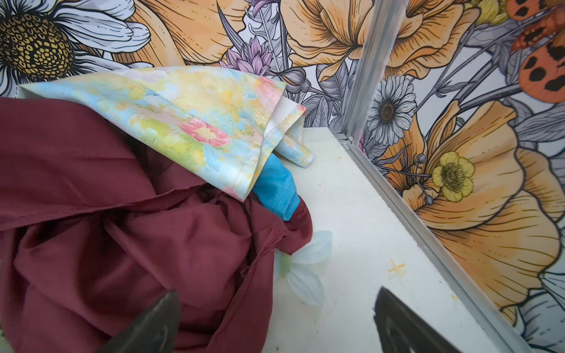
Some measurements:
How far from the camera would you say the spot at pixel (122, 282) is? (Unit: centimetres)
11.6 centimetres
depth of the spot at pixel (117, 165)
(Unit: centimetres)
15.9 centimetres
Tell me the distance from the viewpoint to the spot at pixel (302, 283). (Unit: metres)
0.201 metres
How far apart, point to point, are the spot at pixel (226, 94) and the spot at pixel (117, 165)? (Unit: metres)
0.139 metres
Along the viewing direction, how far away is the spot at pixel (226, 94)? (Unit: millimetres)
241 millimetres
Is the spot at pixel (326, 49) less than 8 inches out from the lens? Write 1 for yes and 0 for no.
0
